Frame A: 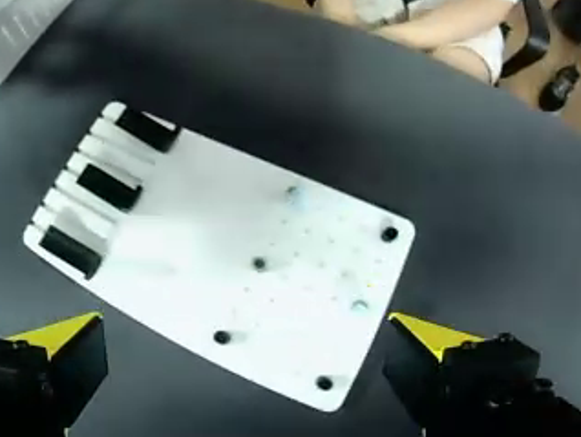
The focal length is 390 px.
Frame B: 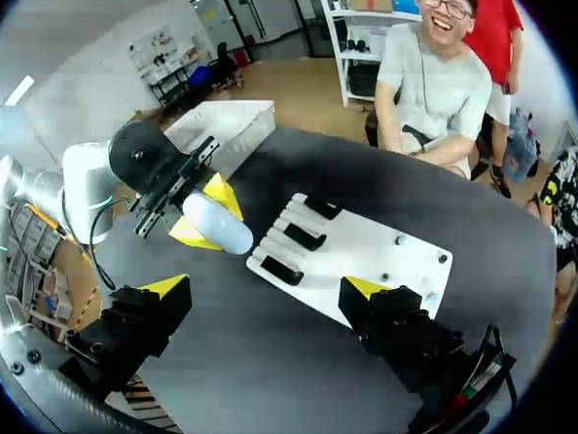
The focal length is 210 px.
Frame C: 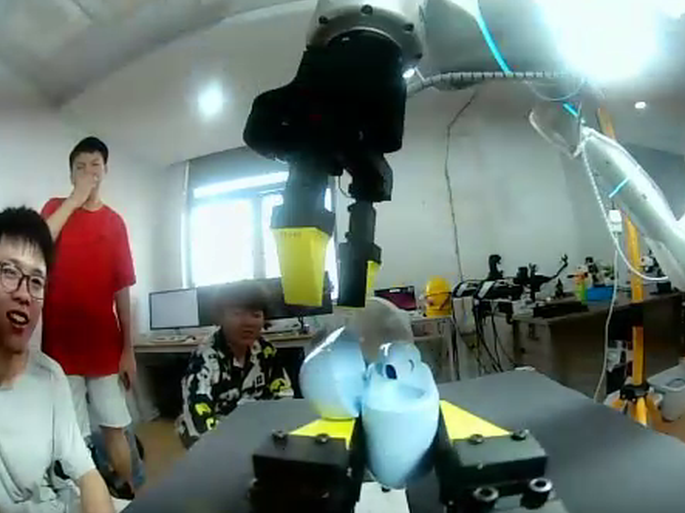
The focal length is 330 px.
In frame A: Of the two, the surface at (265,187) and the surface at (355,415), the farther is the surface at (265,187).
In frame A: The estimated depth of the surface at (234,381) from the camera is 266 millimetres.
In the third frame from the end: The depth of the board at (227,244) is 291 millimetres.
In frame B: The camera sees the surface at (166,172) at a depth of 187 millimetres.
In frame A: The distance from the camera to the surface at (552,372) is 269 millimetres.
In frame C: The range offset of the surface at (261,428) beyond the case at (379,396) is 426 millimetres.
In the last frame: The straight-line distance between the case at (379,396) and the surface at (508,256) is 2853 millimetres.
